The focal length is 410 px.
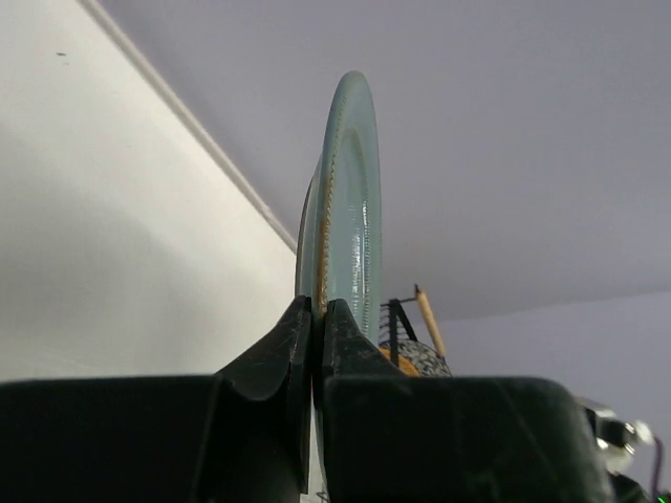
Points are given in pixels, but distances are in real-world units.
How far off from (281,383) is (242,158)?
1.806 ft

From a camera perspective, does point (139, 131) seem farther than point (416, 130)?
No

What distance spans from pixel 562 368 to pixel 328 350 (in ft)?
3.191

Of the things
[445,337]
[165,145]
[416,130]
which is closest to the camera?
[165,145]

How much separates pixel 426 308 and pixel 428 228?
0.487 ft

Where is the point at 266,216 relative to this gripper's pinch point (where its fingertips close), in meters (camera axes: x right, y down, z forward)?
(-0.110, -0.083, 0.512)

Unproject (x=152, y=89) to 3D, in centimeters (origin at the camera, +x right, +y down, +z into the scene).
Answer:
(-20.0, -18.1, 43.8)

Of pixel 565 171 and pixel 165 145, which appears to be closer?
pixel 165 145

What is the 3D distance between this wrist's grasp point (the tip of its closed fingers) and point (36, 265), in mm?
232

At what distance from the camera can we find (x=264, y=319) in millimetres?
573

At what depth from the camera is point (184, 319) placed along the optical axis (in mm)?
412

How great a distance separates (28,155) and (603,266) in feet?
3.007

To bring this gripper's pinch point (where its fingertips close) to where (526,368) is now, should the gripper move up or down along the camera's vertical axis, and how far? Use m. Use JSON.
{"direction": "down", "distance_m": 0.235}

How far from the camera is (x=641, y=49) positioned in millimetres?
437

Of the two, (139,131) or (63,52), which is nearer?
(63,52)

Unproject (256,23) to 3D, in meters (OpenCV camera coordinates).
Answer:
(-0.085, -0.243, 0.422)

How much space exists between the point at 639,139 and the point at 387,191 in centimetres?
34.4

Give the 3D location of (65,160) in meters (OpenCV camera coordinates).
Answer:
(-0.210, -0.074, 0.312)

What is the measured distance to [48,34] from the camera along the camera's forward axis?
326 millimetres

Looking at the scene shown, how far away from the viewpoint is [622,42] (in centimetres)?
43.1

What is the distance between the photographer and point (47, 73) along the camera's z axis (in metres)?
0.317

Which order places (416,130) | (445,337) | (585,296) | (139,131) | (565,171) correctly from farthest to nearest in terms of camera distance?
1. (445,337)
2. (585,296)
3. (565,171)
4. (416,130)
5. (139,131)

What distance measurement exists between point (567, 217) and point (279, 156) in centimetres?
48.7

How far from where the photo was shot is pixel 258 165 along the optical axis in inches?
23.48

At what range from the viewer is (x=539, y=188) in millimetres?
632

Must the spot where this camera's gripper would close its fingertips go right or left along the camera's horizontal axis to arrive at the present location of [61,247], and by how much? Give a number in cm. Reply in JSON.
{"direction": "left", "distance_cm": 19.4}

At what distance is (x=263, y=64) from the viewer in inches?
18.16
